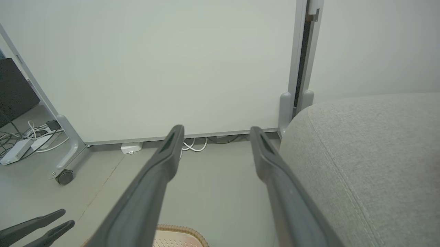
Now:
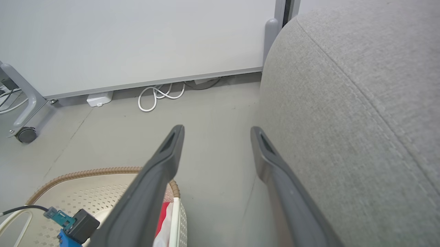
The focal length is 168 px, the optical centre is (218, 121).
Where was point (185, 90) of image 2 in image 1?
[208, 144]
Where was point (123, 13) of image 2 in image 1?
[166, 86]
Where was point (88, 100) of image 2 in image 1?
[122, 148]
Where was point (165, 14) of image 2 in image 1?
[199, 88]
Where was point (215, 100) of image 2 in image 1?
[234, 154]
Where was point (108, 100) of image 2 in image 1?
[138, 148]
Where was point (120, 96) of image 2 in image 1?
[149, 145]
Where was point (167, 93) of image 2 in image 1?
[192, 145]
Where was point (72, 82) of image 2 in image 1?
[112, 133]
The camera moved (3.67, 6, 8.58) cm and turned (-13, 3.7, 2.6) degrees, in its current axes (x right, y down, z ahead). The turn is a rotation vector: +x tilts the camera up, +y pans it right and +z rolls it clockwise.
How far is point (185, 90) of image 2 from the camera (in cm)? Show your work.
Same point in image 1: (208, 144)
Lens distortion: small
With the camera's turn undone = (208, 144) rotated by (13, -3.7, -2.6) degrees = (197, 106)
Parallax in y = 106 - 90 = 16 px
Pixels from centre = 106 - 121 = -15 px
Depth = (focal length * move down - pixels from centre * move ahead) / parallax = (168 * 6 - (-15) * 8.58) / 16 = (1008 - (-128.7)) / 16 = 1136.7 / 16 = 71.0 cm
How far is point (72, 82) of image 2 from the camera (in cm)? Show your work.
Same point in image 1: (112, 133)
Lens distortion: too large to triangulate
Estimated depth: about 63.6 cm
